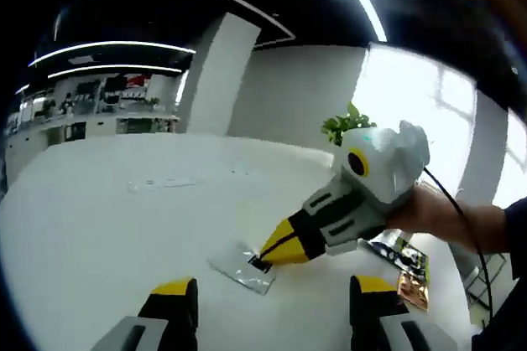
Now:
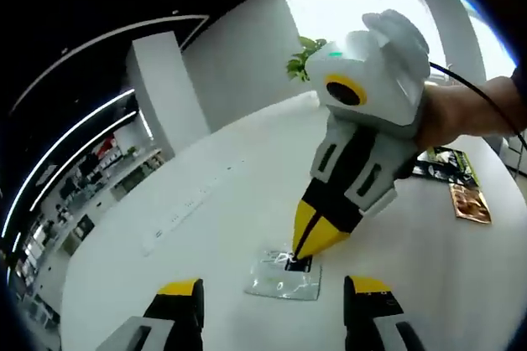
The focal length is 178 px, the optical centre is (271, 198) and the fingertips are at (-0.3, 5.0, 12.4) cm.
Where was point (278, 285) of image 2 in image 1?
[237, 270]
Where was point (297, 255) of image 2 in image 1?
[263, 256]
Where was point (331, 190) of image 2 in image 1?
[312, 222]
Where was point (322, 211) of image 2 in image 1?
[298, 233]
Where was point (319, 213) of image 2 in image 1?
[295, 233]
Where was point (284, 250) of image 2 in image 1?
[250, 251]
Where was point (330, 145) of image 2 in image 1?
[327, 192]
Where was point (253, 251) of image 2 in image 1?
[226, 241]
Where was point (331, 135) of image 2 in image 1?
[331, 187]
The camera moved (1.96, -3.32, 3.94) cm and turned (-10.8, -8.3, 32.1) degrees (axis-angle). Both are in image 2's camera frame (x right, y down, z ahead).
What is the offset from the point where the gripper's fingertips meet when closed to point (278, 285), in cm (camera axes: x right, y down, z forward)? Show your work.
Match in image 1: (237, 270)
Lens distortion: small
With the camera's turn undone = (237, 270) rotated by (10.8, 8.3, -32.1) degrees = (295, 234)
Parallax in y = 234 − 285 = -51 px
Pixels from centre = 234 − 198 = 36 px
Depth = (focal length × move down − pixels from centre × move ahead) ÷ parallax = (178 × (-3.32) − 36 × 3.94) ÷ (-51) = (-590.96 − 141.84) ÷ (-51) = -732.8 ÷ (-51) = 14.4 cm
Right of the camera ≈ 0.6 cm
Down from the camera ≈ 7.6 cm
From the fingertips = (right, down, depth) − fingertips = (0.6, 7.6, 14.4) − (-0.3, 5.0, 12.4) = (0.9, 2.6, 2.0) cm
If I closed now, would that point be between the fingertips? no
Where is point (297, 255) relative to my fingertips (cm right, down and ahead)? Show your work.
Match in image 1: (263, 256)
Lens distortion: small
With the camera's turn undone = (263, 256) rotated by (10.8, 8.3, -32.1) degrees = (310, 211)
Parallax in y = 211 − 255 = -44 px
Pixels from centre = 211 − 198 = 13 px
Depth = (focal length × move down − pixels from centre × move ahead) ÷ parallax = (178 × (-3.32) − 13 × 3.94) ÷ (-44) = (-590.96 − 51.22) ÷ (-44) = -642.18 ÷ (-44) = 14.6 cm
Right of the camera ≈ 2.3 cm
Down from the camera ≈ 4.8 cm
From the fingertips = (right, down, depth) − fingertips = (2.3, 4.8, 14.6) − (-0.3, 5.0, 12.4) = (2.6, -0.2, 2.2) cm
If I closed now, would that point be between the fingertips? no
